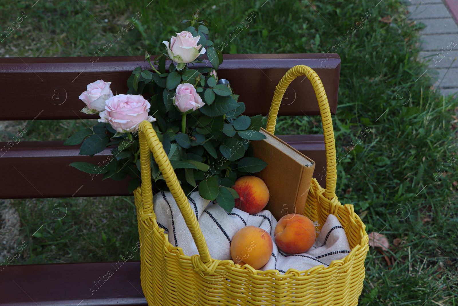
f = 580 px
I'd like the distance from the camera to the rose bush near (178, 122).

1.10 metres.

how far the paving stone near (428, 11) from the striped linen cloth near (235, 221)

1.44 metres.

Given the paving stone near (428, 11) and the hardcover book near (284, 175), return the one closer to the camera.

The hardcover book.

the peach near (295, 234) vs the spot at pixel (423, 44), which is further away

The spot at pixel (423, 44).

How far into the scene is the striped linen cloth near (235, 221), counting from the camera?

1.09 metres.

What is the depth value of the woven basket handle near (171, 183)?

0.89 metres.

